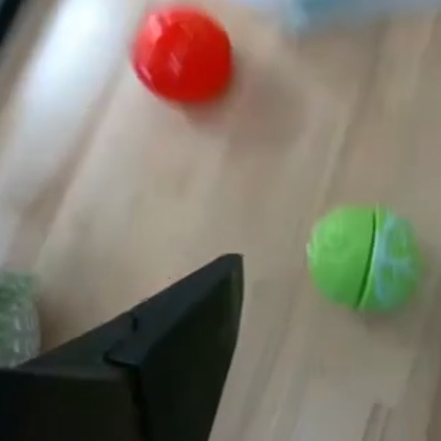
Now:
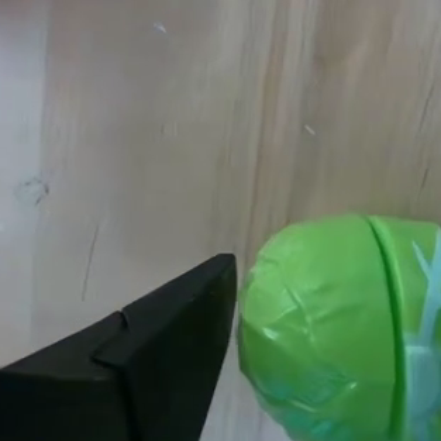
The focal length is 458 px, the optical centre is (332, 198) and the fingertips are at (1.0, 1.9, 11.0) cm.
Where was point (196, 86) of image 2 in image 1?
[287, 163]
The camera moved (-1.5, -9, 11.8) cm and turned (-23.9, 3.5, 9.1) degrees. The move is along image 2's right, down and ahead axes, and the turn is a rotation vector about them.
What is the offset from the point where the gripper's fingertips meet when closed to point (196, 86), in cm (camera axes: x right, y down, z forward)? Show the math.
Match in image 1: (287, 163)
Lens distortion: small
Corrected for the turn = (287, 163) rotated by (23.9, -3.5, -9.1) degrees = (228, -37)
Parallax in y = -37 - 86 = -123 px
Pixels from centre = -37 - 198 = -235 px
Depth = (focal length * move down - pixels from centre * move ahead) / parallax = (458 * (-9) - (-235) * 11.8) / (-123) = (-4122 - (-2773)) / (-123) = -1349 / (-123) = 11.0 cm
Right of the camera = (x - centre x) * depth / focal length = (196 - 332) * 11.0 / 458 = -3.3 cm
Down from the camera = (y - centre y) * depth / focal length = (86 - 198) * 11.0 / 458 = -2.7 cm
From the fingertips = (right, down, depth) - fingertips = (-3.3, -2.7, 11.0) - (1.0, 1.9, 11.0) = (-4.3, -4.6, 0.0) cm
Between the fingers? no
